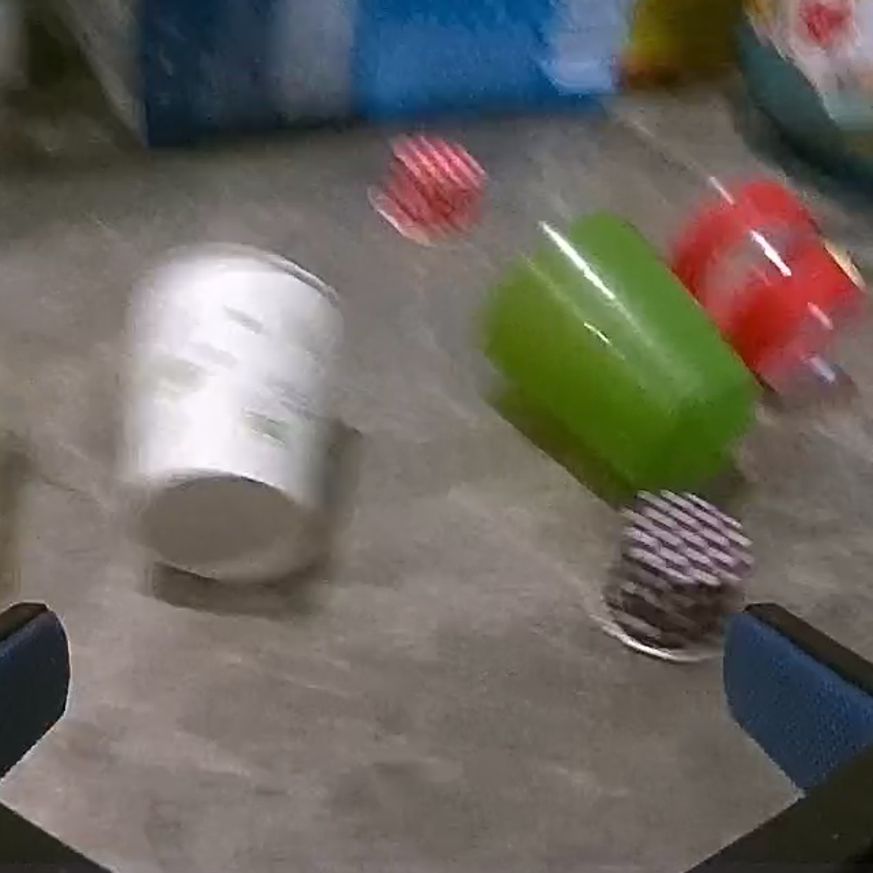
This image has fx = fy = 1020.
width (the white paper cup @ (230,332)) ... 5.9 cm
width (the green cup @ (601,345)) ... 6.4 cm
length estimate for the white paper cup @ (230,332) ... 9.9 cm
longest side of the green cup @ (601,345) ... 9.6 cm
